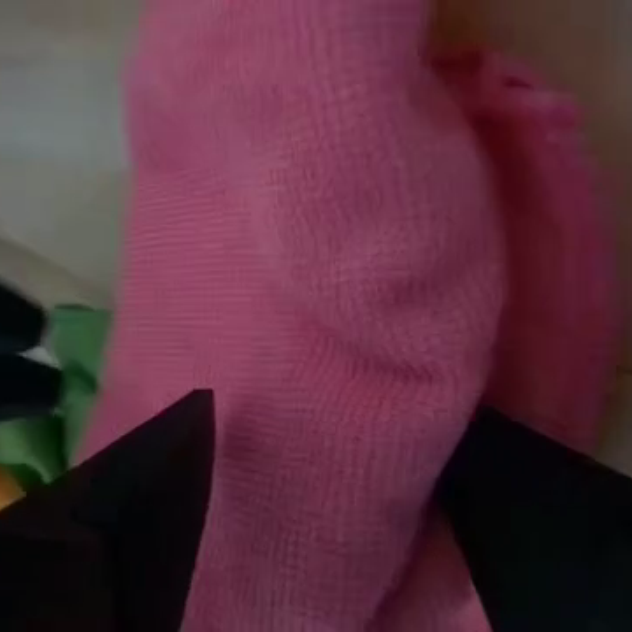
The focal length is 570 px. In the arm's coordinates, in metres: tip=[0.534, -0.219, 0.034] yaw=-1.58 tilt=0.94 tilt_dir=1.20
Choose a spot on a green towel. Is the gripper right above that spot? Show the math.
Green towel: at (30, 445)
Where the gripper would land: (335, 420)
Offset right in the image ≈ -0.159 m
Offset up in the image ≈ -0.036 m
Image right, in the arm's axes = (cos(yaw), sin(yaw)) = (cos(-1.58), sin(-1.58)) = (-0.009, -1.000)
Image up, in the arm's axes = (-sin(yaw), cos(yaw)) = (1.000, -0.009)
Move = offset right × image right + offset up × image up = -0.159 × (-0.009, -1.000) + (-0.036) × (1.000, -0.009) = (-0.035, 0.159) m
Goal = tip + move = (0.534, -0.219) + (-0.035, 0.159) = (0.499, -0.060) m
Distance to move = √((-0.035)² + 0.159²) = 0.163 m
Lined up (within 0.02 m)? 0.163 ≥ 0.02, so no
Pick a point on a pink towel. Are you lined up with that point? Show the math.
Pink towel: at (371, 288)
Where the gripper would land: (335, 420)
Offset right in the image ≈ 0.019 m
Offset up in the image ≈ 0.026 m
Image right, in the arm's axes = (cos(yaw), sin(yaw)) = (cos(-1.58), sin(-1.58)) = (-0.009, -1.000)
Image up, in the arm's axes = (-sin(yaw), cos(yaw)) = (1.000, -0.009)
Move = offset right × image right + offset up × image up = 0.019 × (-0.009, -1.000) + 0.026 × (1.000, -0.009) = (0.026, -0.019) m
Goal = tip + move = (0.534, -0.219) + (0.026, -0.019) = (0.560, -0.238) m
Distance to move = √(0.026² + (-0.019)²) = 0.032 m
Lined up (within 0.02 m)? 0.032 ≥ 0.02, so no
